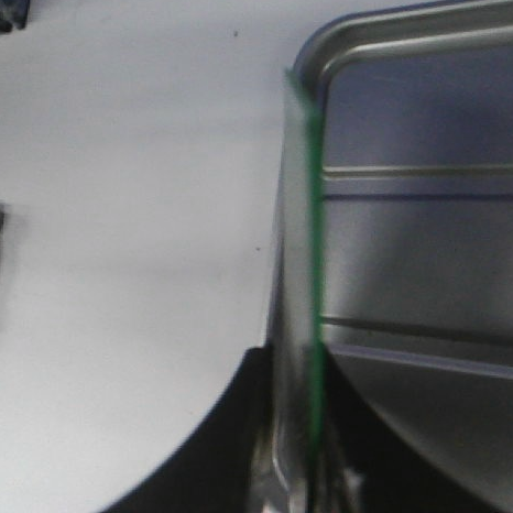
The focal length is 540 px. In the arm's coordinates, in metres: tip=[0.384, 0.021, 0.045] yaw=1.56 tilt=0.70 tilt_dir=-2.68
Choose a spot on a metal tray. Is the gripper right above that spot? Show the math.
Metal tray: pixel (478, 135)
Going straight down, the gripper lands at: (341, 382)
Offset right in the picture ≈ 0.044 m
Offset up in the picture ≈ 0.065 m
Picture right, in the arm's axes = (cos(yaw), sin(yaw)) = (cos(1.56), sin(1.56)) = (0.011, 1.000)
Picture up, in the arm's axes = (-sin(yaw), cos(yaw)) = (-1.000, 0.011)
Move = offset right × picture right + offset up × picture up = 0.044 × (0.011, 1.000) + 0.065 × (-1.000, 0.011) = (-0.065, 0.045) m
Goal = tip + move = (0.384, 0.021) + (-0.065, 0.045) = (0.319, 0.066) m
Distance to move = √((-0.065)² + 0.045²) = 0.079 m
Lined up (within 0.02 m)? 0.079 ≥ 0.02, so no
